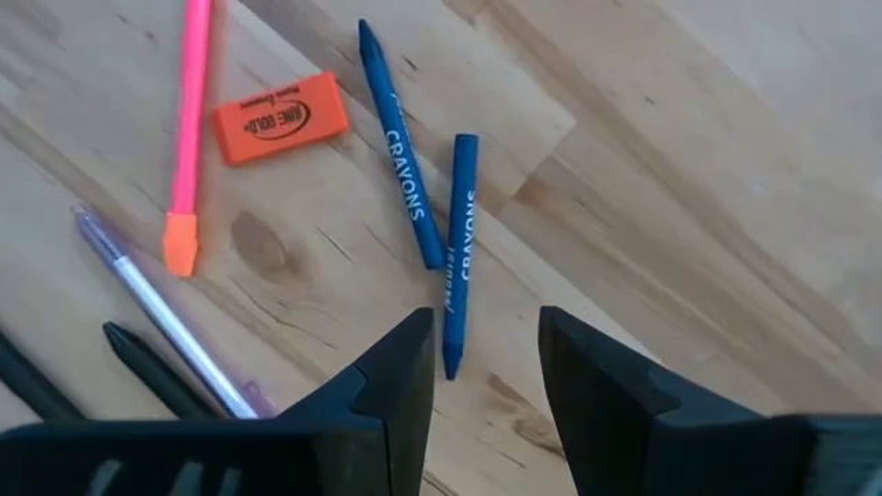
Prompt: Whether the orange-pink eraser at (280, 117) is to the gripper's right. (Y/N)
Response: N

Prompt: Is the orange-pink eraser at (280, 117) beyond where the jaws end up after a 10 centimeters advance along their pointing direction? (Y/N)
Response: N

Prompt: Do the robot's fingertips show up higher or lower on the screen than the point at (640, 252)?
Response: lower

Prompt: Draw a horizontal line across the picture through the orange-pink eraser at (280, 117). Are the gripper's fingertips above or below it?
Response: below

